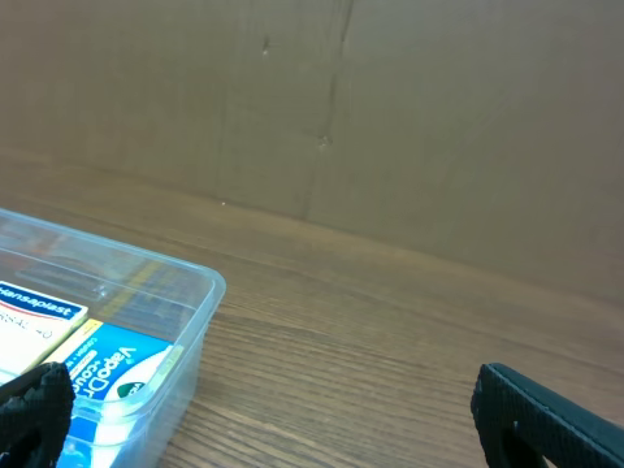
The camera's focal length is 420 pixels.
Prompt: fingertips to the container at (150,293), forward component along the gripper's pointing direction only in cm? Answer in a sentence.
Response: The forward offset of the container at (150,293) from the gripper's fingertips along the tool axis is 19.1 cm.

Prompt: left/right distance from the fingertips to the container at (150,293)
[cm] Answer in a sentence.
Response: Lining my fingers up with the container at (150,293) takes a sideways move of 8.7 cm to the left.

